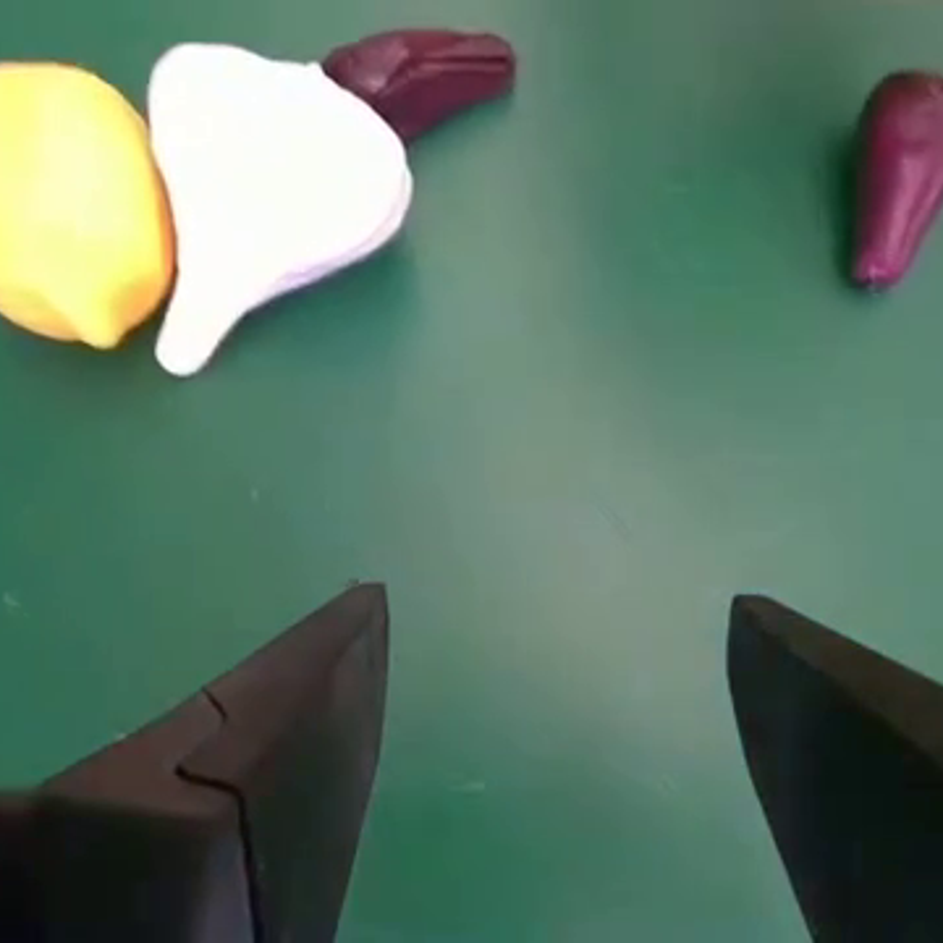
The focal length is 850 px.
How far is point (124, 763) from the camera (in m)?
0.061
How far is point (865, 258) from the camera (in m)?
0.213
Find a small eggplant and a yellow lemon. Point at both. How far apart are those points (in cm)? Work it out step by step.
Small eggplant: pixel (912, 132), depth ≈ 21.0 cm
Yellow lemon: pixel (56, 208), depth ≈ 17.6 cm
Offset in the image plane ≈ 19.9 cm
Depth offset = 21.0 − 17.6 = 3.4 cm
Total distance = √(offset in the image plane² + depth offset²) = √(19.9² + 3.4²) = 20.2 cm
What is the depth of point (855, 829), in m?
0.077
